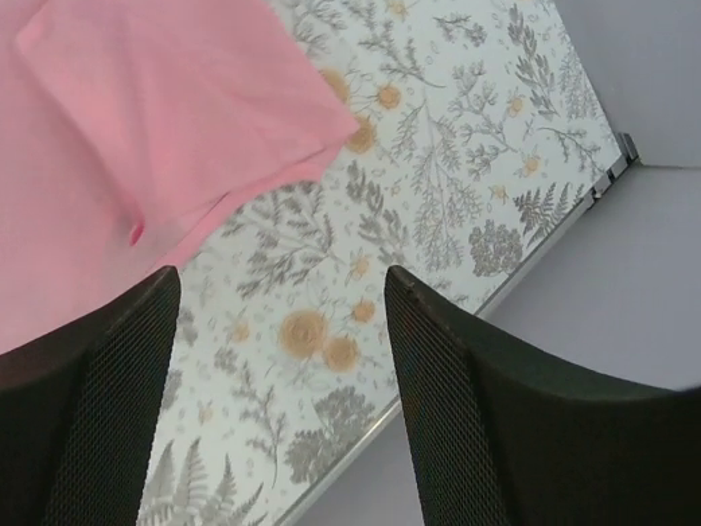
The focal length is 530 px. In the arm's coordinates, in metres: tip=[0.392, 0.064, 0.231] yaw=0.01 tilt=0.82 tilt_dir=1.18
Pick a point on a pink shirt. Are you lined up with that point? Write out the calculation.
Pink shirt: pixel (80, 88)
Spot straight below the gripper: (154, 197)
Error right in the picture ≈ -0.044 m
Error up in the picture ≈ 0.070 m
Picture right, in the arm's axes = (cos(yaw), sin(yaw)) = (cos(0.01), sin(0.01)) = (1.000, 0.010)
Picture up, in the arm's axes = (-sin(yaw), cos(yaw)) = (-0.010, 1.000)
Move = error right * picture right + error up * picture up = -0.044 * (1.000, 0.010) + 0.070 * (-0.010, 1.000) = (-0.045, 0.070) m
Target = tip + move = (0.392, 0.064) + (-0.045, 0.070) = (0.347, 0.134) m
Length of the move = sqrt((-0.045)^2 + 0.070^2) = 0.083 m
Lined up (within 0.02 m)? 0.083 >= 0.02, so no
